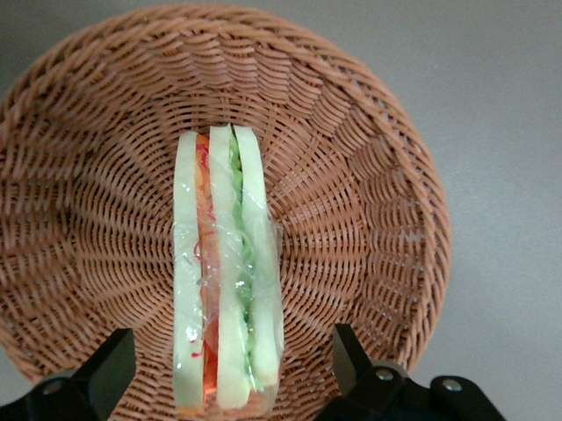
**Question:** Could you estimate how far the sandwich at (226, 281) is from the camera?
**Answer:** 15.3 centimetres.

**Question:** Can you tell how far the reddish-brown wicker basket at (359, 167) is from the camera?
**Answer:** 22.2 centimetres.

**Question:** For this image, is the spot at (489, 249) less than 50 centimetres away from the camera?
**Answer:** Yes.

